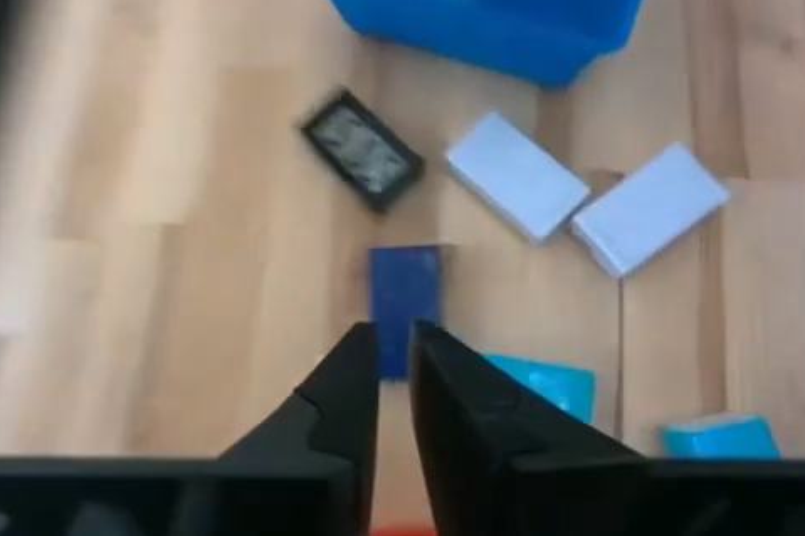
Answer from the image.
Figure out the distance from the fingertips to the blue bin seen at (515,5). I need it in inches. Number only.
8
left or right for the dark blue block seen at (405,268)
right
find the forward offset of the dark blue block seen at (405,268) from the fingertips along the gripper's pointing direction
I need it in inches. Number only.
5
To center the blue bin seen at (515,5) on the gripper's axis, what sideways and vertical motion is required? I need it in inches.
right: 3; up: 3
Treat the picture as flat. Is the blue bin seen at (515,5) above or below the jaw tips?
above
